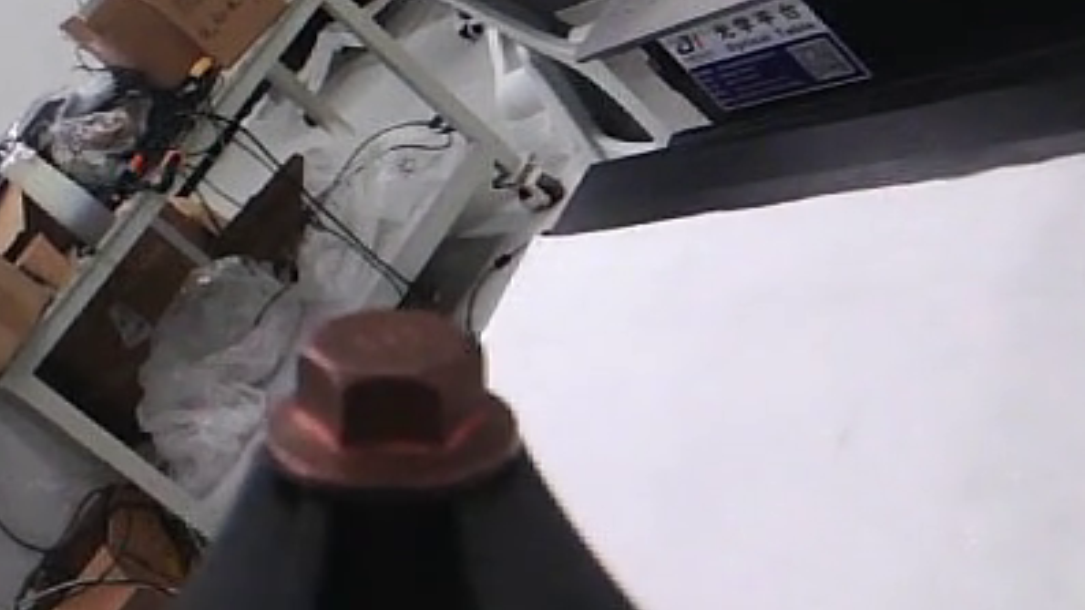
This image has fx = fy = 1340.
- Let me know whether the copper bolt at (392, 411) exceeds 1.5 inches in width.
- No.
